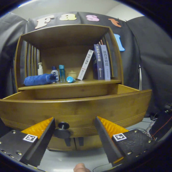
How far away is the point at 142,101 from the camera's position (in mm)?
185

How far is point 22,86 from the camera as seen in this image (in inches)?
12.63

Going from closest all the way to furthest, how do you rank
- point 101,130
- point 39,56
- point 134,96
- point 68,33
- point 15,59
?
point 101,130 < point 134,96 < point 15,59 < point 68,33 < point 39,56

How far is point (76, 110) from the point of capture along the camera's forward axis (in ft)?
0.515

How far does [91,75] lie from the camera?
2.196 feet

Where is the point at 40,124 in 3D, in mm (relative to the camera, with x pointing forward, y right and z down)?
(99, -75, 74)

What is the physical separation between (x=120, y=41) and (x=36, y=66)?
971 millimetres

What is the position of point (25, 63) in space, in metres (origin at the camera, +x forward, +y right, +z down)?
(0.361, -0.367, -0.168)

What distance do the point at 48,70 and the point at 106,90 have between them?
1.680 ft

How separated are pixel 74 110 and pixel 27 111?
0.391 feet

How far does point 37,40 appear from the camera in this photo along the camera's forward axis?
378 mm

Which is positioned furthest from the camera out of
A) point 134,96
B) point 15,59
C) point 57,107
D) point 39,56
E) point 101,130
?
point 39,56

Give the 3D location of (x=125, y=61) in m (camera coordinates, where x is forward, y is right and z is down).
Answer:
(0.781, 0.460, -0.326)

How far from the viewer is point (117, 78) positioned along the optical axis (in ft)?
1.307

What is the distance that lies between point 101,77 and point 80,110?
35.0cm

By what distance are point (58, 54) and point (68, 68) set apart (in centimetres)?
17.7

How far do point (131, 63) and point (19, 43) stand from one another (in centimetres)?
107.5

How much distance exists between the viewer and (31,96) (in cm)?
37.5

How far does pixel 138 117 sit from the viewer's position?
7.53 inches

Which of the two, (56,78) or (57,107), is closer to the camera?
(57,107)

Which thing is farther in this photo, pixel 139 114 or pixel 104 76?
pixel 104 76

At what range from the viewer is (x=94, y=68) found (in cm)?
55.2

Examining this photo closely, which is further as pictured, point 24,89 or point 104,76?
point 104,76
